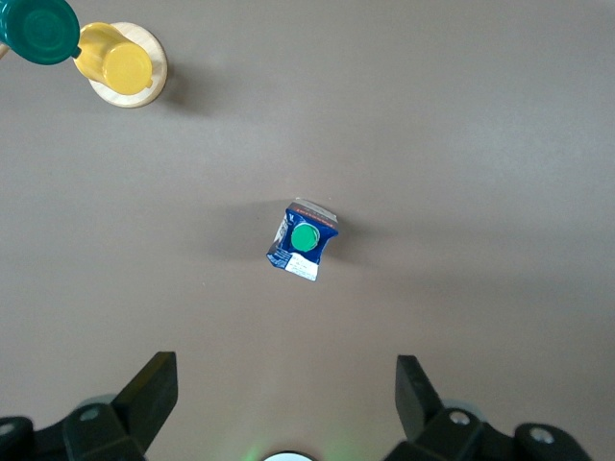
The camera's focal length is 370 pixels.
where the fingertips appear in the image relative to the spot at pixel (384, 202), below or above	below
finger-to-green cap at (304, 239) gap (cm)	28.3
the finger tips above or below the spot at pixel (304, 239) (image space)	below
